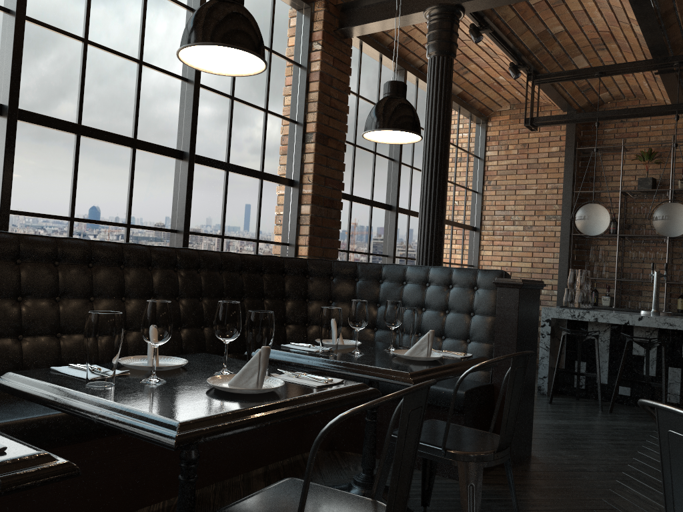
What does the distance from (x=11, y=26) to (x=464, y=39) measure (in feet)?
14.8

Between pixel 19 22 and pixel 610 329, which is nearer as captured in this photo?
pixel 19 22

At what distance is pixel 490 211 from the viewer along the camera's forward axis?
850 centimetres

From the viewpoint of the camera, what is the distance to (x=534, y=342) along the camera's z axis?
12.7 ft

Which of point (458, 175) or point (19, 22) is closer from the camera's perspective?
point (19, 22)

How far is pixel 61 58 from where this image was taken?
3.43 meters

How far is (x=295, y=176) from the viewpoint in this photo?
517 centimetres

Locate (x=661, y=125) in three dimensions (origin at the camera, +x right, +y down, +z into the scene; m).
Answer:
(4.16, -1.71, 7.70)

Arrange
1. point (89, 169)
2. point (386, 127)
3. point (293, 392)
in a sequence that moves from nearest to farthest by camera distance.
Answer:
1. point (293, 392)
2. point (386, 127)
3. point (89, 169)

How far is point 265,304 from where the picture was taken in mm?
4023

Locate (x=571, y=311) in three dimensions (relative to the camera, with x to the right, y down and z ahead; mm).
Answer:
(2306, 552, 5935)

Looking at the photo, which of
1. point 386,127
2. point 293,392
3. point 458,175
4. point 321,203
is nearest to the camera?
point 293,392

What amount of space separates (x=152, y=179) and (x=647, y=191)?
6.14 m

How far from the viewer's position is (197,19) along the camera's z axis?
1816mm

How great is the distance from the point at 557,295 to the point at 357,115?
3869mm

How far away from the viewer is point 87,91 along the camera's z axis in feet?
11.7

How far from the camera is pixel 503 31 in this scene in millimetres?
5598

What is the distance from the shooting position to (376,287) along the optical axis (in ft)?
14.0

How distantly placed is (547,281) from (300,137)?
14.6 ft

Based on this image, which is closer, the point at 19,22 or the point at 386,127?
the point at 386,127

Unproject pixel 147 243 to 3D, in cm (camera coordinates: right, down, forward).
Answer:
(-130, -8, 398)

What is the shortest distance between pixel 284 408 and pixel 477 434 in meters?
1.26

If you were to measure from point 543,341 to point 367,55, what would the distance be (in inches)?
136
